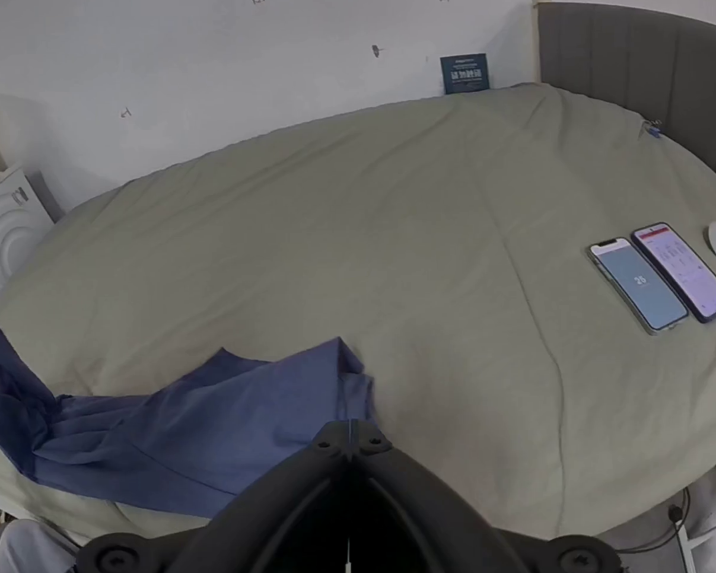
In the comparison between point (x=301, y=242) and point (x=329, y=438), the closer to the camera is point (x=329, y=438).
When point (x=377, y=175) and point (x=324, y=442) are compared by distance to the camera, the closer is point (x=324, y=442).
The Euclidean distance from point (x=79, y=298) to point (x=329, y=438) measures 28in.
Along the optical axis, point (x=333, y=110) is offset behind point (x=79, y=298) by 23in.
Measured in 3D, the distance from point (x=333, y=110) to point (x=377, y=175) is 27in.
Point (x=483, y=74) is at a depth of 40in.
